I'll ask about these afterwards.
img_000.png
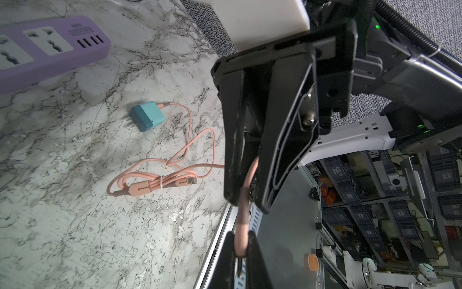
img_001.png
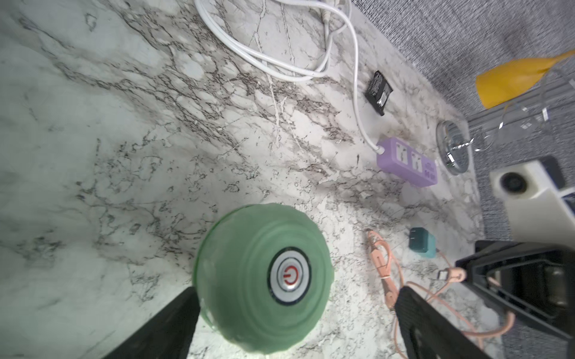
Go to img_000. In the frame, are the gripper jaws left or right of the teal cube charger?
right

